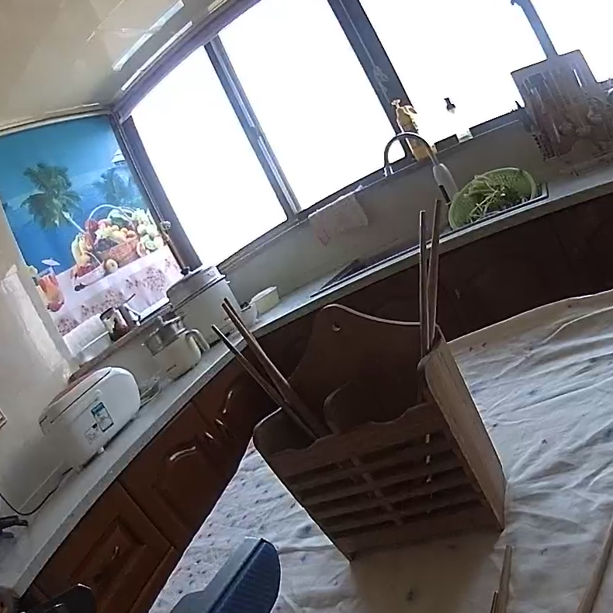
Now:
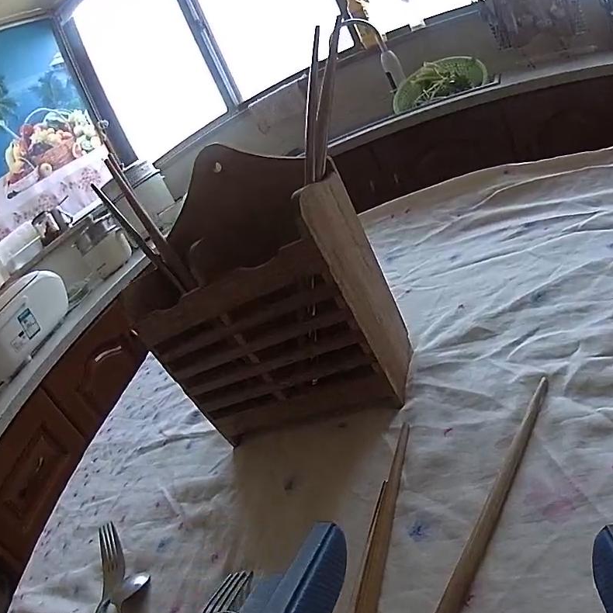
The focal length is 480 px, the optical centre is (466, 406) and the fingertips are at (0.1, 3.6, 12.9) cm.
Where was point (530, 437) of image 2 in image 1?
[610, 554]
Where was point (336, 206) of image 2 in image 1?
[447, 371]
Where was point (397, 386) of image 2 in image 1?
[499, 514]
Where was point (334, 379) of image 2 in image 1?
[446, 510]
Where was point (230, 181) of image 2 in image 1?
[347, 340]
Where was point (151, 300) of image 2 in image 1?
[281, 439]
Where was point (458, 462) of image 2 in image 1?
[554, 576]
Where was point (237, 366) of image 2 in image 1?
[362, 498]
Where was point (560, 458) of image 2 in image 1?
out of view
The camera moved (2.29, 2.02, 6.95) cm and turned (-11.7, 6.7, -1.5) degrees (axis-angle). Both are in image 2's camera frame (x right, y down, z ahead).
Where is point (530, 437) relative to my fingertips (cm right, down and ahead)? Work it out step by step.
Match in image 1: (610, 554)
Lens distortion: too large to triangulate
Estimated depth ≈ 23.4 cm
Right of the camera = (x - centre x) · depth / focal length = (530 - 466) · 23.4 / 480 = 3.1 cm
Down from the camera = (y - centre y) · depth / focal length = (437 - 406) · 23.4 / 480 = 1.5 cm
From the fingertips = (right, down, depth) - fingertips = (3.1, 1.5, 23.4) - (0.1, 3.6, 12.9) = (3.0, -2.1, 10.5) cm
Between the fingers? no
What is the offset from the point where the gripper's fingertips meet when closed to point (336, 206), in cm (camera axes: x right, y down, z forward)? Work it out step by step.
Match in image 1: (447, 371)
Lens distortion: too large to triangulate
Estimated depth ≈ 24.3 cm
Right of the camera ≈ -7.2 cm
Down from the camera ≈ -11.1 cm
From the fingertips = (right, down, depth) - fingertips = (-7.2, -11.1, 24.3) - (0.1, 3.6, 12.9) = (-7.3, -14.7, 11.4) cm
Between the fingers? no
